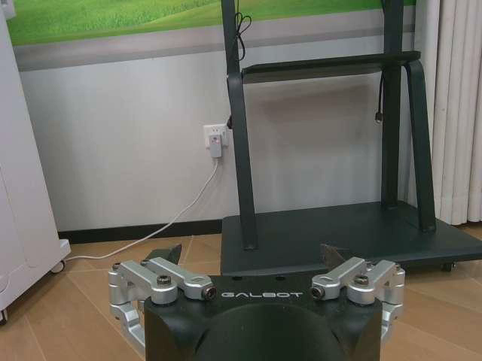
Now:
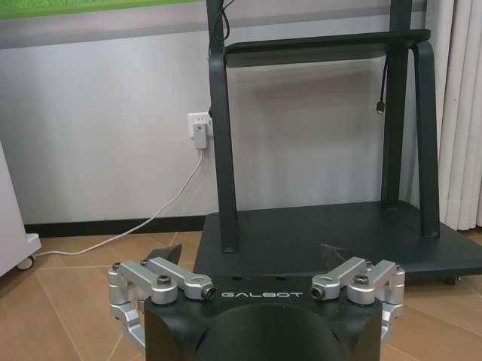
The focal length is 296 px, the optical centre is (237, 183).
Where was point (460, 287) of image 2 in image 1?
[455, 273]
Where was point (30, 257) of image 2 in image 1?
[62, 262]
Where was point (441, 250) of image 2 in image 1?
[438, 241]
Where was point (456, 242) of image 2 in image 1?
[450, 234]
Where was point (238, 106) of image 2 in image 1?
[249, 118]
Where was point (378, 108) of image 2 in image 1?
[377, 118]
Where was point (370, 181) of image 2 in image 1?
[371, 184]
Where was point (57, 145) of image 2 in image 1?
[82, 157]
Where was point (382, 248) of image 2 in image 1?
[386, 241]
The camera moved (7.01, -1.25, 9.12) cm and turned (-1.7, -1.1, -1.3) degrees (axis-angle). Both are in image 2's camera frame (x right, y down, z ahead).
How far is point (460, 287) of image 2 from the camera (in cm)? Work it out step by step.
In image 1: (455, 273)
Lens distortion: small
Without the rotation = (455, 273) rotated by (1.7, 1.1, 1.3) degrees = (460, 270)
Shift in y = 270 - 287 = -17 px
Pixels from centre = 270 - 183 = 87 px
Depth = (focal length * move down - pixels from centre * move ahead) / shift = (296 * (-1.25) - 87 * 9.12) / (-17) = (-370 - 793.44) / (-17) = -1163.44 / (-17) = 68.4 cm
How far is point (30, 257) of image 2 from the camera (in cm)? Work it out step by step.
In image 1: (62, 262)
Lens distortion: small
Without the rotation = (62, 262) rotated by (1.7, 1.1, 1.3) degrees = (69, 248)
Shift in x = 69 - 30 = 39 px
Pixels from centre = 69 - 237 = -168 px
Depth = (focal length * move right - pixels from centre * move ahead) / shift = (296 * 7.01 - (-168) * 9.12) / 39 = (2074.96 - (-1532.16)) / 39 = 3607.12 / 39 = 92.5 cm
